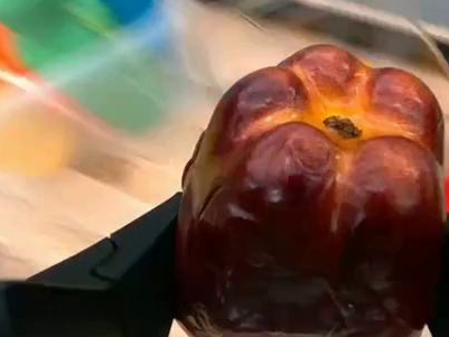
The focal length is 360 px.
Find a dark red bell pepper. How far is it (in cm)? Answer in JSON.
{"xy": [315, 189], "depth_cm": 6.5}
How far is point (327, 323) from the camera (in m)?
0.076
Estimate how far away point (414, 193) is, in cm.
6.8
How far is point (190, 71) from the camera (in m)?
0.385
